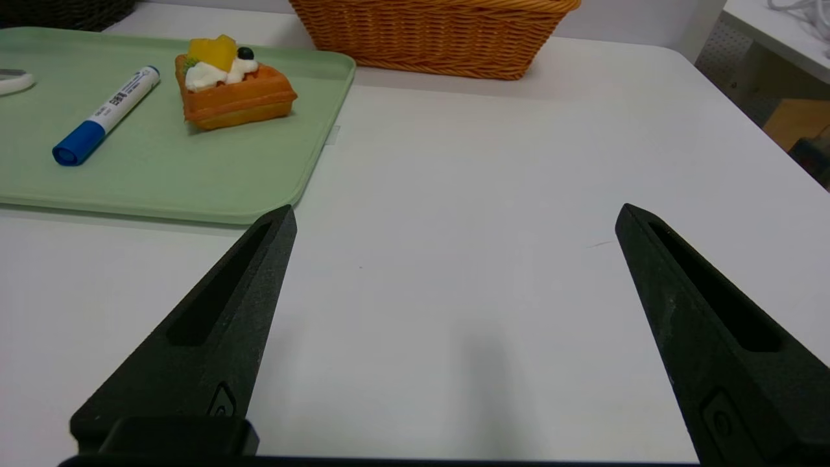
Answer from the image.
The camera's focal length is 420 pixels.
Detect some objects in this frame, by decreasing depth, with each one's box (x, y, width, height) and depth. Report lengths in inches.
brown wicker basket: [290, 0, 290, 80], 16.0 in
green tray: [0, 28, 355, 196], 11.9 in
blue marker: [52, 66, 108, 100], 11.5 in

